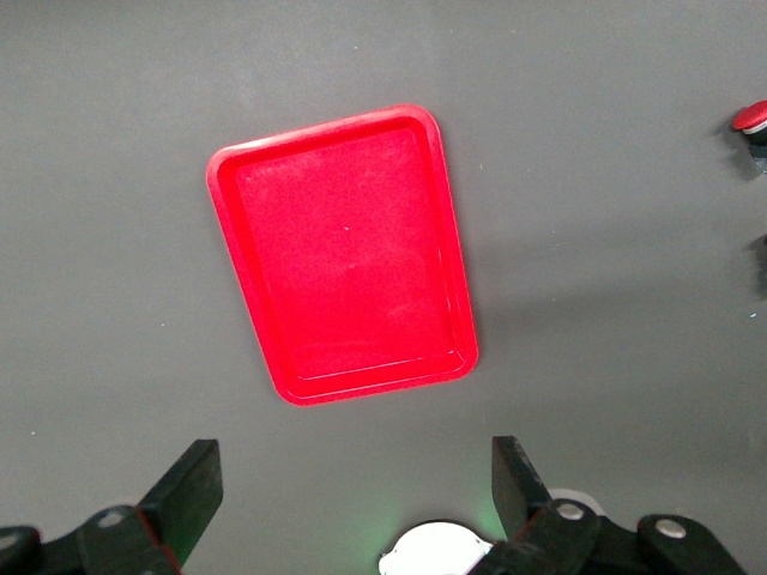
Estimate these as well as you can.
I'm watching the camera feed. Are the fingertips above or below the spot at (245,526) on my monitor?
Above
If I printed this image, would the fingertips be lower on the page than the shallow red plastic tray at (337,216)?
Yes
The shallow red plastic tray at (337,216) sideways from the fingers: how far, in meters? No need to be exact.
0.05 m left
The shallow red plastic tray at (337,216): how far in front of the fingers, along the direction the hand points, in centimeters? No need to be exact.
About 40 cm
